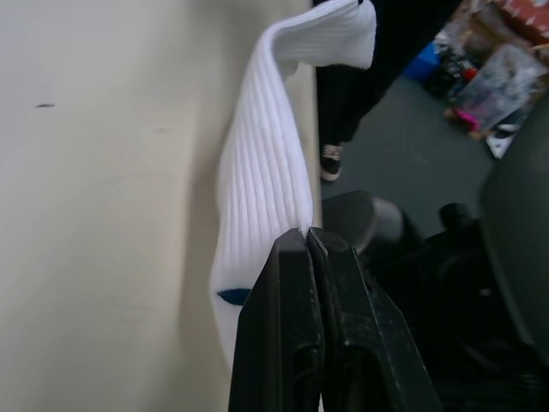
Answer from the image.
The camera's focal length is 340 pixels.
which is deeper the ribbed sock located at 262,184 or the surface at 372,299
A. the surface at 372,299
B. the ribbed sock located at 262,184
B
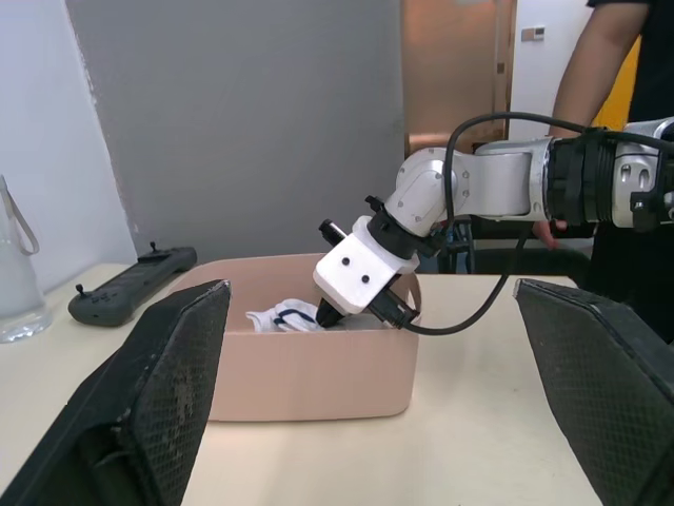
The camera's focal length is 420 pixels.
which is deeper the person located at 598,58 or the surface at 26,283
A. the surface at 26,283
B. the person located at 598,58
B
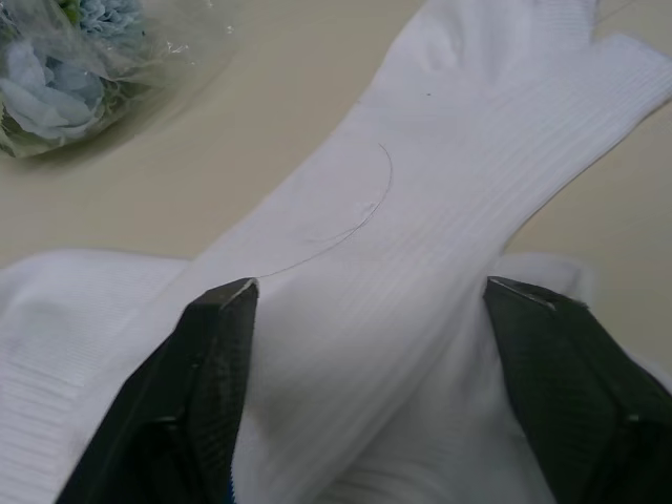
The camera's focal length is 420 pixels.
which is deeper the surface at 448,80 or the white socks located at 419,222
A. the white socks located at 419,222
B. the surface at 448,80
B
